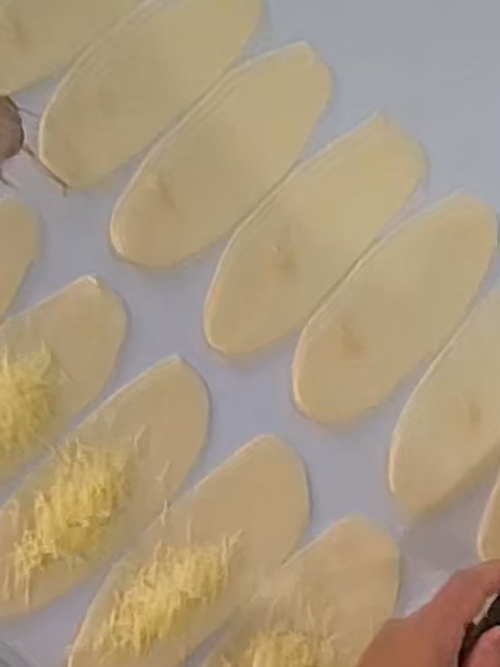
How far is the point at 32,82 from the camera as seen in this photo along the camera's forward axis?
1.670ft

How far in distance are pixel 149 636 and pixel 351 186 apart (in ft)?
1.026

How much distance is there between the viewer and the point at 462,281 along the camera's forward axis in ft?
1.772

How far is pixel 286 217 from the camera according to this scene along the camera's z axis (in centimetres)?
51.8

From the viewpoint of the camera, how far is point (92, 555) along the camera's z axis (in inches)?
18.87

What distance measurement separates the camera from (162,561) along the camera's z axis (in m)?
0.487

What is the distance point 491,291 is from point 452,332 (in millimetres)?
41

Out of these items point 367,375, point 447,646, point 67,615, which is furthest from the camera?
point 367,375

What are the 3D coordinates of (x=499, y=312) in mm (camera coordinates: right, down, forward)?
(168, -14, 541)

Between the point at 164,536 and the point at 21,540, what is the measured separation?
0.087 m

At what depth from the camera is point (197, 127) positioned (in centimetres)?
51.3

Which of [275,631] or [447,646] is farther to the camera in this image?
[275,631]

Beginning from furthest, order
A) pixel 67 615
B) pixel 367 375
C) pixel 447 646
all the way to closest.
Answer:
pixel 367 375 → pixel 67 615 → pixel 447 646

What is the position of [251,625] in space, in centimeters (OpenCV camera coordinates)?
(0.1, 18.0, 49.1)

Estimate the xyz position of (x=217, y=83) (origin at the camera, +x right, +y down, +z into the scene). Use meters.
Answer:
(-0.022, -0.163, 0.514)

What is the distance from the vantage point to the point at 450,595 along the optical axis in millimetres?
421

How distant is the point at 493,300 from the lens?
542 millimetres

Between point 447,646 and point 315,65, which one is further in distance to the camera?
point 315,65

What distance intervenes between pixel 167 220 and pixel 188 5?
0.459 feet

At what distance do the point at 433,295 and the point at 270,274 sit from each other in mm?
113

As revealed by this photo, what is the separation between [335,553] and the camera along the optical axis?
506mm

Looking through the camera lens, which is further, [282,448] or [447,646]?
[282,448]

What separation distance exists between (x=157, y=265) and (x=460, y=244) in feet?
0.676
